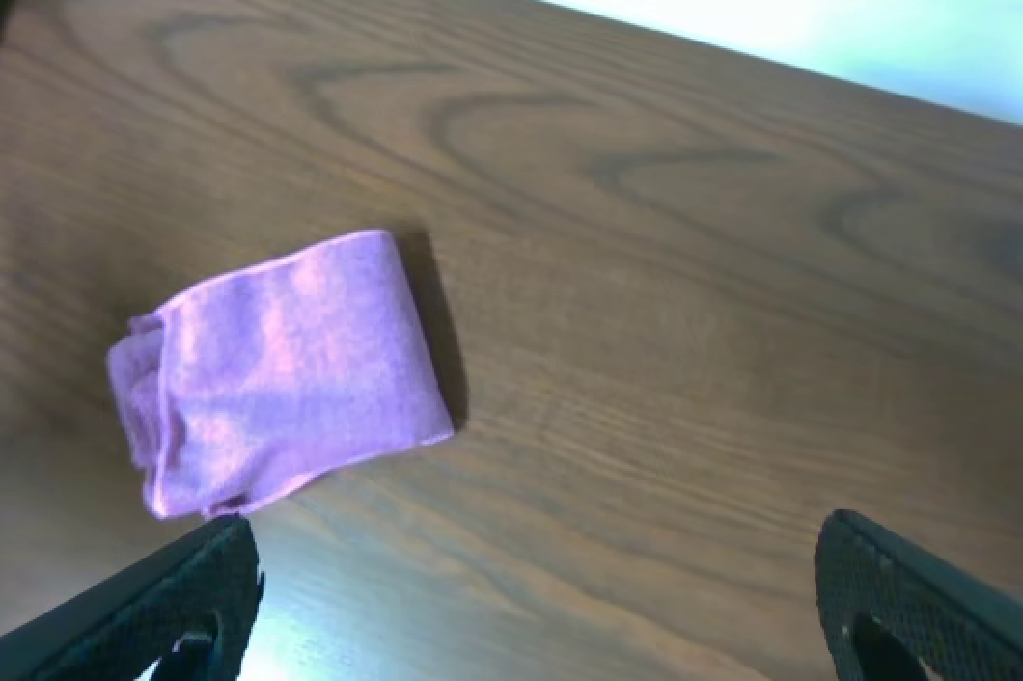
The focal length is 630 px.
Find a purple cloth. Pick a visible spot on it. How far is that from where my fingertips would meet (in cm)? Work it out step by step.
Where the fingertips would meet: pixel (525, 560), depth ~ 9.5 cm
Purple cloth: pixel (273, 371), depth ~ 32.9 cm
Ahead = object depth - fingertip depth = 32.9 - 9.5 = 23.4 cm
Right of the fingertips ~ -13.3 cm
Down from the fingertips ~ -1.3 cm
Total distance = sqrt(ahead**2 + right**2 + down**2) = sqrt(23.4**2 + (-13.3)**2 + (-1.3)**2) = 26.9 cm
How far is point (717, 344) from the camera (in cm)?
34.0
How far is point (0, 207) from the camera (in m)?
0.38
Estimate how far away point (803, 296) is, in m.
0.34
